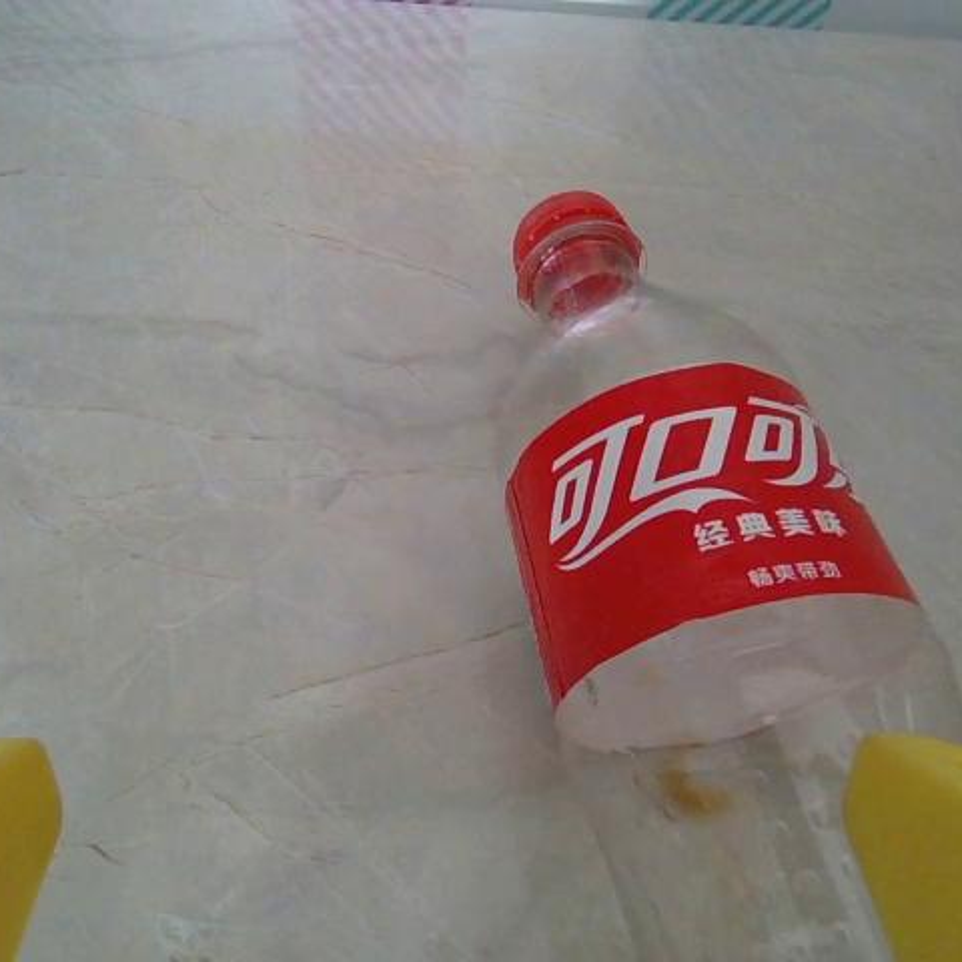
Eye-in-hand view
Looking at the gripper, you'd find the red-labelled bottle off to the right in this shot.
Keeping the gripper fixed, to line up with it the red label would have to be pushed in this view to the left.
